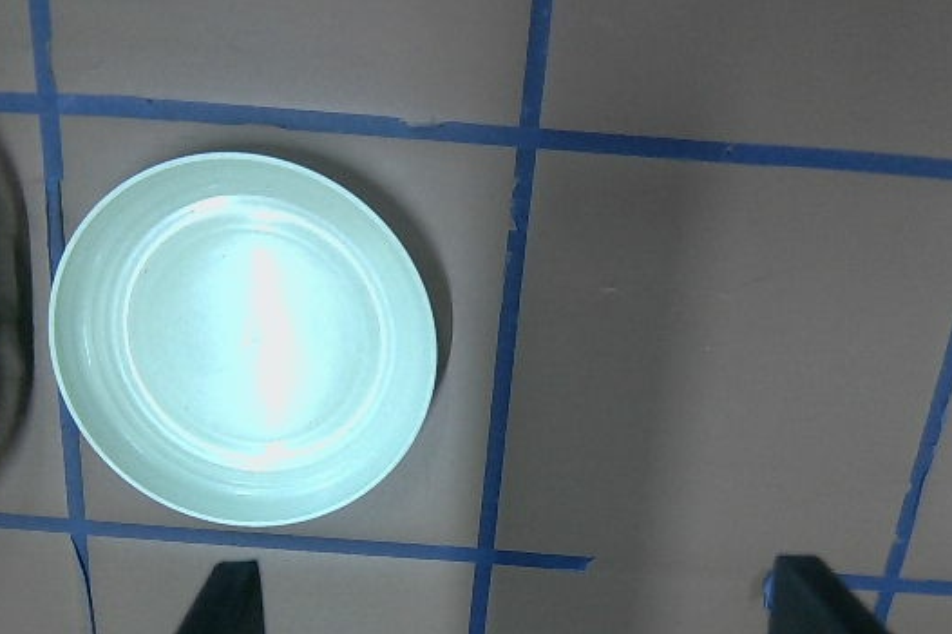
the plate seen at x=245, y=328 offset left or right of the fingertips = left by 127 mm
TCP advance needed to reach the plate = 287 mm
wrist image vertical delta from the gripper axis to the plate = up by 2 mm
